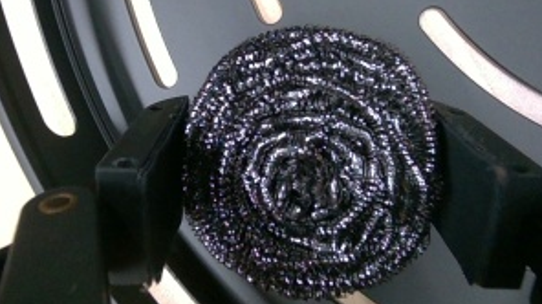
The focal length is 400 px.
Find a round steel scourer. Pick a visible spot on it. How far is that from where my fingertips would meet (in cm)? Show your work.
Where the fingertips would meet: at (292, 118), depth ≈ 11.2 cm
Round steel scourer: at (312, 176), depth ≈ 6.9 cm
Ahead = object depth - fingertip depth = 6.9 - 11.2 = -4.3 cm
Right of the fingertips ≈ 0.0 cm
Down from the fingertips ≈ 0.8 cm
Straight-line distance = √(ahead² + right² + down²) = √((-4.3)² + 0.0² + 0.8²) = 4.4 cm
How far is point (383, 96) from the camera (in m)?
0.070
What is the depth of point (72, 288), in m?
0.045
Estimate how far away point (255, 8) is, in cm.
12.8
